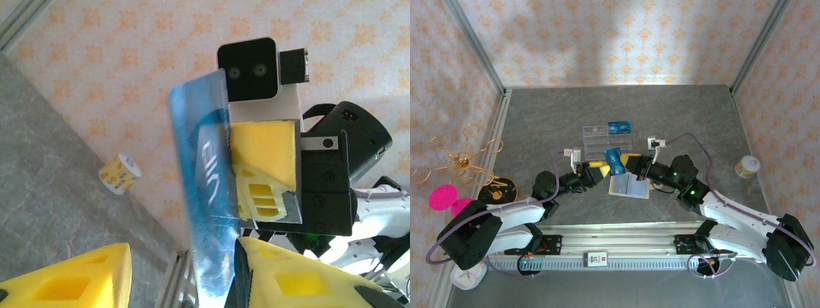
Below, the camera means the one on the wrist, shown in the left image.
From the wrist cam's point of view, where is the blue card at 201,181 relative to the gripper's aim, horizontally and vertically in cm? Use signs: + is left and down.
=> (-0.5, -2.1)
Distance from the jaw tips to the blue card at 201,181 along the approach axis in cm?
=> 0.9
